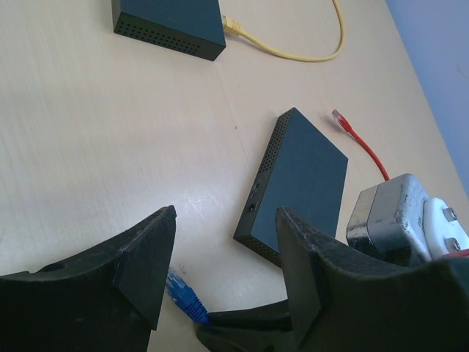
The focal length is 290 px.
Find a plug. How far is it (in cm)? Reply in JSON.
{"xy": [183, 293], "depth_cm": 19.9}
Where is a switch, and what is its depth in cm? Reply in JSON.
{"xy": [300, 183], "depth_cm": 28.5}
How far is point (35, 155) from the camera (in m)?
0.181
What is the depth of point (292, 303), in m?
0.109
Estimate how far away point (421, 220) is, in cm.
9.8
